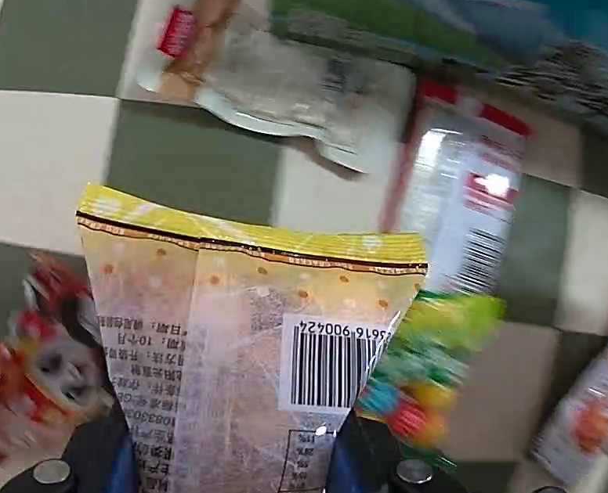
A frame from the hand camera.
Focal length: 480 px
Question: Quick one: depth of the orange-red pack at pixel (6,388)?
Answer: 16 cm

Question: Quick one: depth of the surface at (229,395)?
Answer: 9 cm

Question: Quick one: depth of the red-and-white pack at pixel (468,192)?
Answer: 21 cm

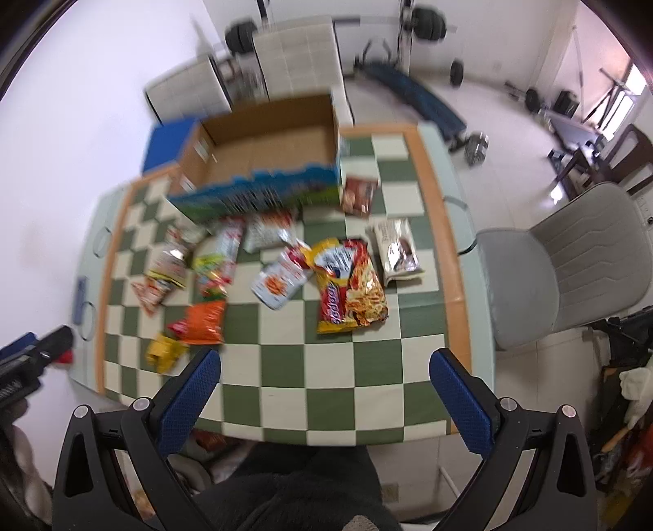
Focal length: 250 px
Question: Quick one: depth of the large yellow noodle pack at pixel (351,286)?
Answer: 37 cm

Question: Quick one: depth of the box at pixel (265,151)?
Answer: 53 cm

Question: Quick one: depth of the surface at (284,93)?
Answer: 104 cm

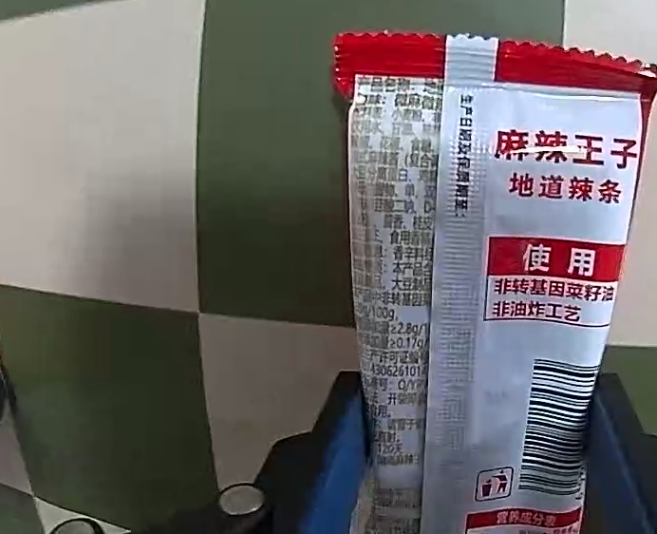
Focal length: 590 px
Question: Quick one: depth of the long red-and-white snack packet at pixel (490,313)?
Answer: 11 cm

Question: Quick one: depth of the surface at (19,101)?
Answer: 17 cm

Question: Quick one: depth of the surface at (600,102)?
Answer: 10 cm

